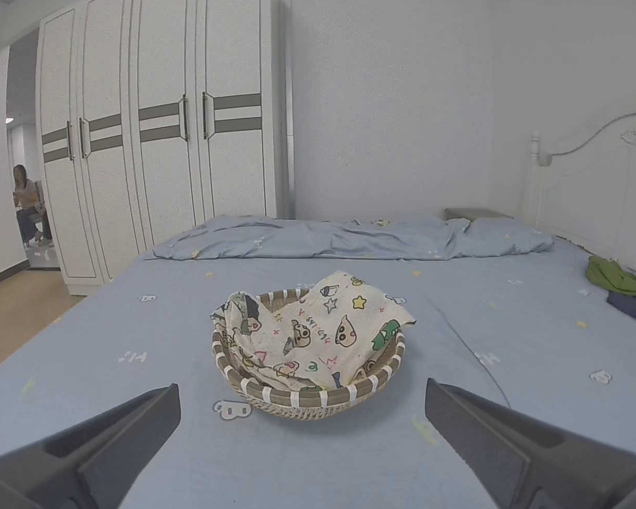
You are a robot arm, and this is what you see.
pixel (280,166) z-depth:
63.6in
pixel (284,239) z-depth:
36.8in
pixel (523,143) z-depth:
57.4in
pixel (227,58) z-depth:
44.4in
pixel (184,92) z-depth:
45.7in
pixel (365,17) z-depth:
58.9in
